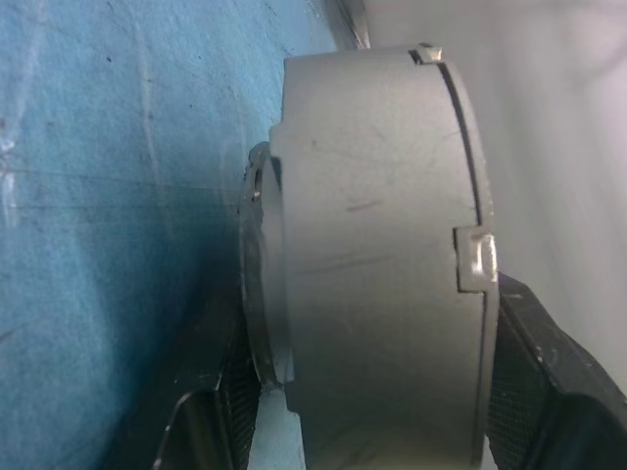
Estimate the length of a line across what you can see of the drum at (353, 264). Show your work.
Real size ≈ 4.2 cm
Edges: (240, 272), (496, 254)
Size in pixels = √((496 - 240)² + (272 - 254)²) = 257 px
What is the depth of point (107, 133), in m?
0.08
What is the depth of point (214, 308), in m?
0.08
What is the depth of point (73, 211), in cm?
6.7
